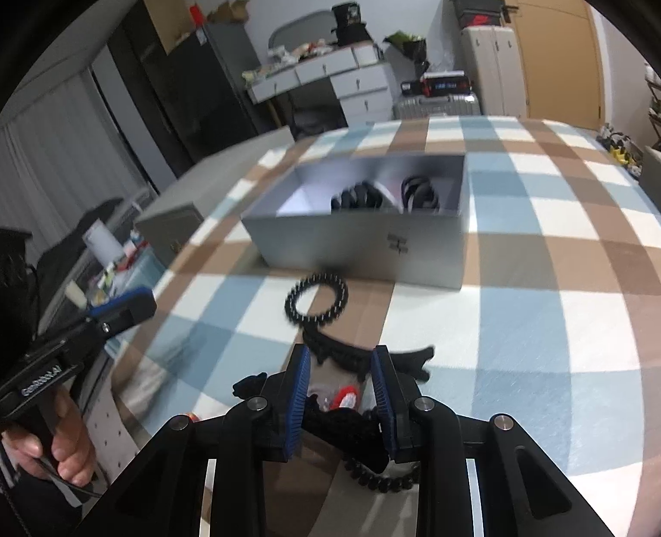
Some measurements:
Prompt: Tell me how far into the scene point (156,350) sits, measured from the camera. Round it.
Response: I'd say 24 centimeters.

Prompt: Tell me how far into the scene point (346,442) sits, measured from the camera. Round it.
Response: I'd say 10 centimeters.

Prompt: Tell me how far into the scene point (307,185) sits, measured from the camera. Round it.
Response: I'd say 29 centimeters.

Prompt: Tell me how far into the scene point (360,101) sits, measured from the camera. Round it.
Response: I'd say 143 centimeters.

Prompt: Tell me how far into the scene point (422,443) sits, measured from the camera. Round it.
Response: I'd say 6 centimeters.

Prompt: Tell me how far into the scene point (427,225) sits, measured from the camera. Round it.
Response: I'd say 15 centimeters.

